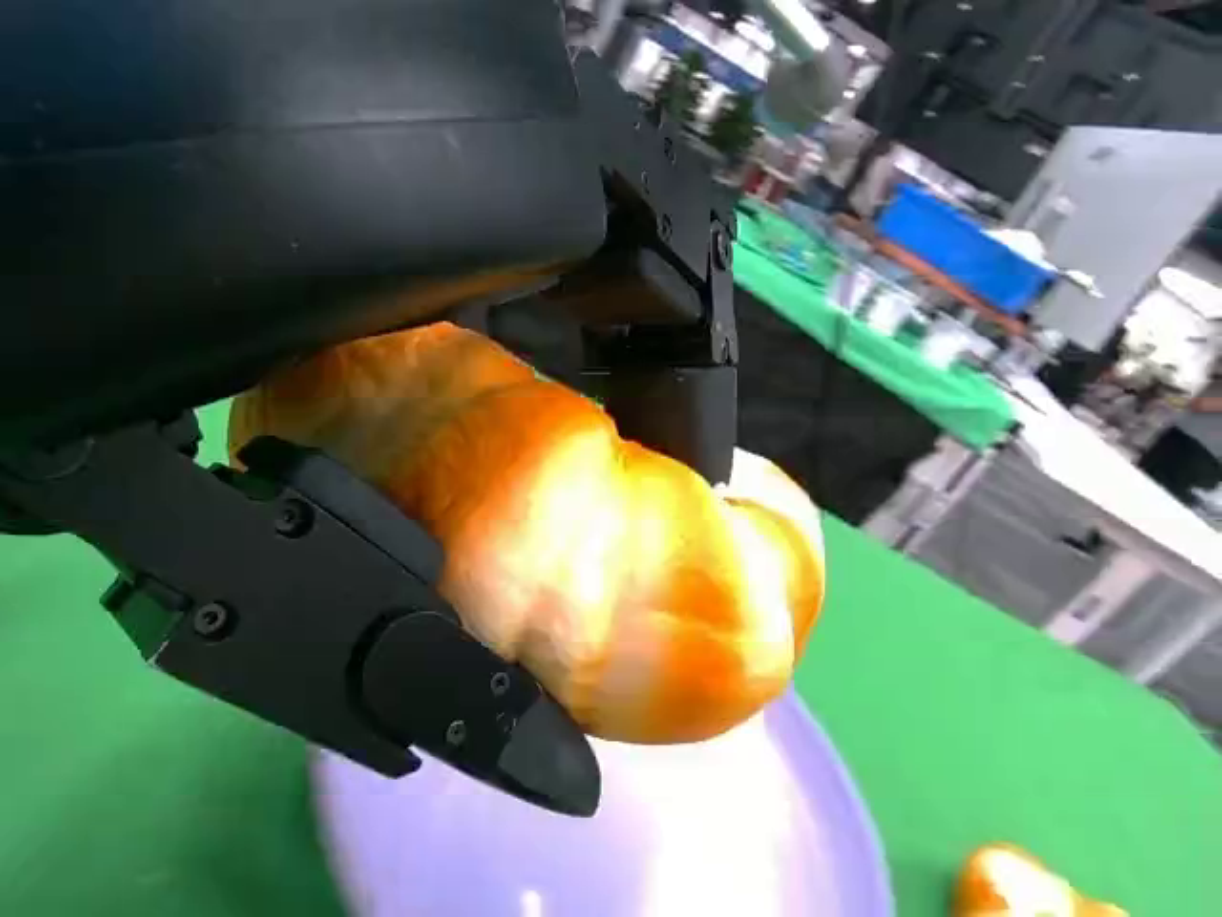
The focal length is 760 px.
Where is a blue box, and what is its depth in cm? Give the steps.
Location: (944, 237)
Opposite edges: (890, 204), (1035, 295)
Size in the image = sqrt((1035 - 890)^2 + (295 - 204)^2) = 171 px
True size ≈ 24.1 cm
Distance from the camera = focal length * true size / size in the image = 760 * 24.1 / 171 = 107.1 cm
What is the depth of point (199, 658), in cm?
7.4
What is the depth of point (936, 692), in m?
0.43
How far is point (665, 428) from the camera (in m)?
0.14
